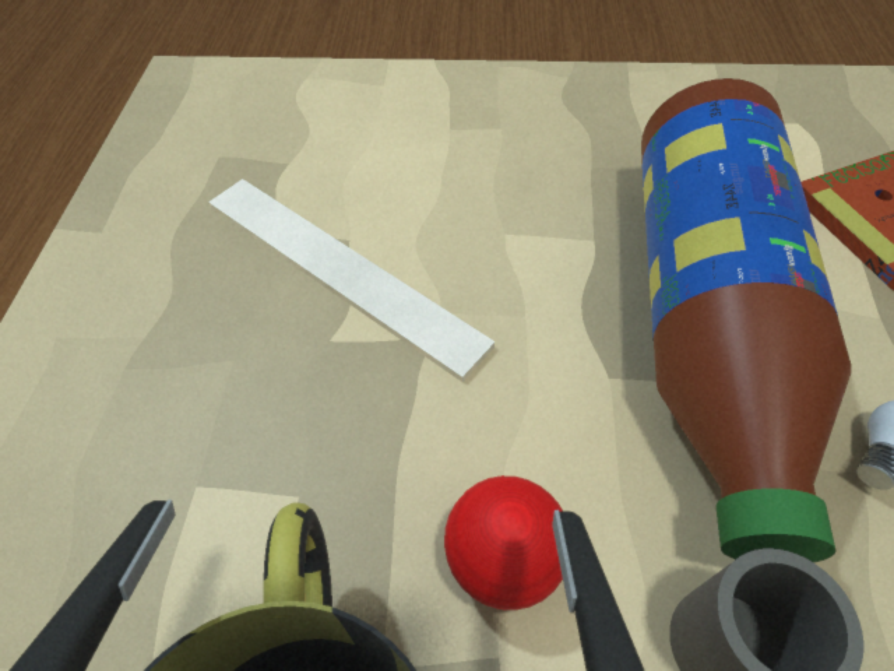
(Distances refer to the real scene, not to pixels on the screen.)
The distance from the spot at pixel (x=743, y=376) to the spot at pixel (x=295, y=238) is 20.0 centimeters.
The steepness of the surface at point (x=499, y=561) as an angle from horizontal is 35°.
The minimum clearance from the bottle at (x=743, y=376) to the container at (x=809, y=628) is 0.4 centimeters.
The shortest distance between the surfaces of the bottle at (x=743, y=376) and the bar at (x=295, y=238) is 6.2 centimeters.
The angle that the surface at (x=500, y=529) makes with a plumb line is 79°.
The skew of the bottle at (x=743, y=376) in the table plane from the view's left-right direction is 82°.
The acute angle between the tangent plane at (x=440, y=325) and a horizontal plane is 0°.
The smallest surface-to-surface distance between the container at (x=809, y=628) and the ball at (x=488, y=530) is 3.6 centimeters.
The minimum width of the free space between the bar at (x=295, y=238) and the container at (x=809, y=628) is 10.9 centimeters.
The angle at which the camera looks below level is 55°.
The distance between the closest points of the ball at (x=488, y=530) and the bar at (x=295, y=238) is 5.2 centimeters.
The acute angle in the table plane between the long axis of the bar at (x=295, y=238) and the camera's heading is 49°.
